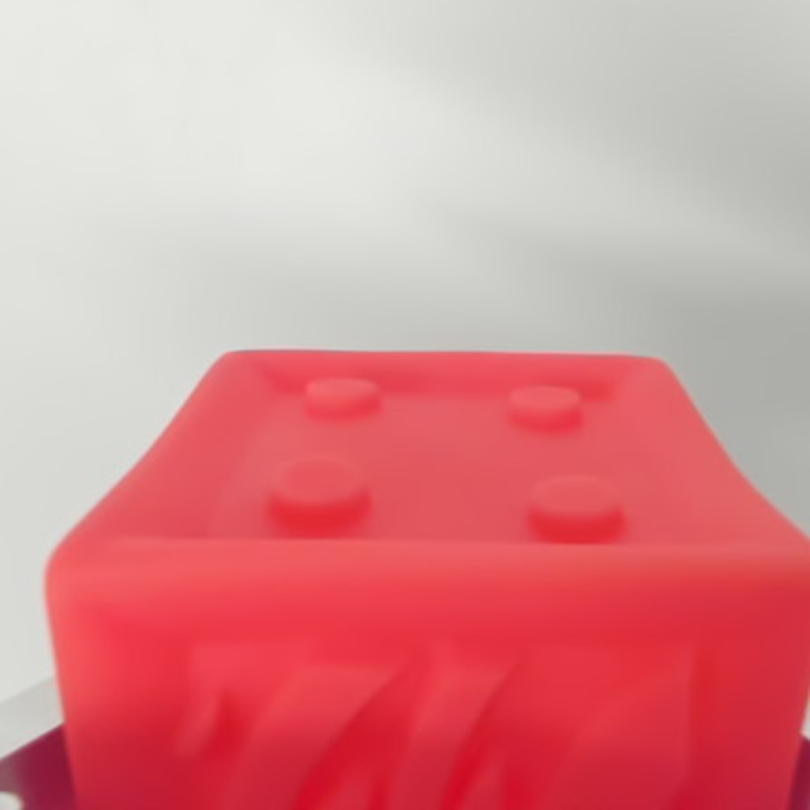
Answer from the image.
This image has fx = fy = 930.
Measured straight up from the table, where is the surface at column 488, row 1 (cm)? 0.0 centimetres
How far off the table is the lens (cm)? 24.0 centimetres
